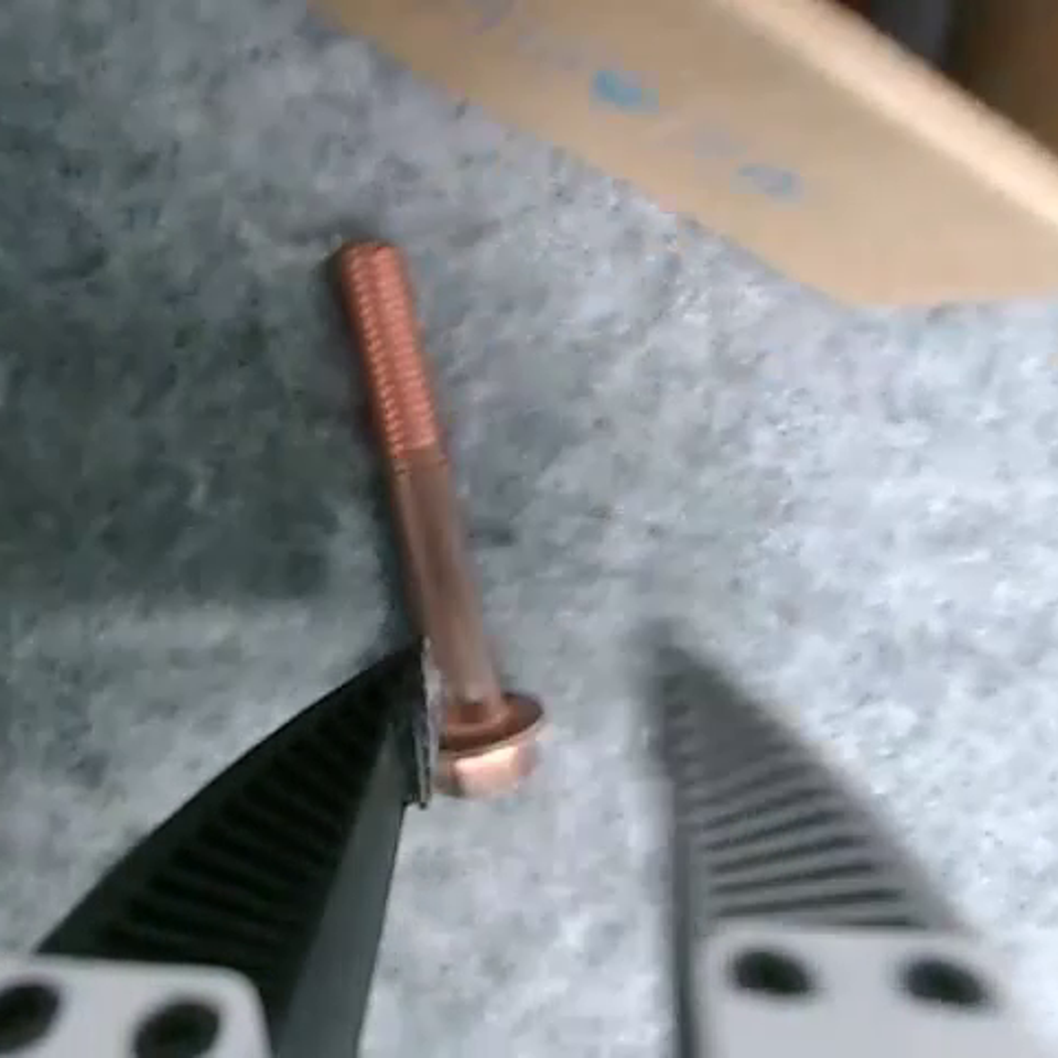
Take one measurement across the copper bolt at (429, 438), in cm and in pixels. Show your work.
Actual size ~ 7.4 cm
Endpoints: (393, 247), (497, 790)
Size in pixels = sqrt((497 - 393)**2 + (790 - 247)**2) = 553 px
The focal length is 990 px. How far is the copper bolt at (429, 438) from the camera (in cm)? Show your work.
Depth = focal length * actual size / size in pixels = 990 * 7.4 / 553 = 13.2 cm
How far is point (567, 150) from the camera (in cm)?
13.7
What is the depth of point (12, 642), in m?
0.12
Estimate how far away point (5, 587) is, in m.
0.12
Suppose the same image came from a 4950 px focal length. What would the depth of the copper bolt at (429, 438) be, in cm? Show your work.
Depth = focal length * actual size / size in pixels = 4950 * 7.4 / 553 = 66.2 cm
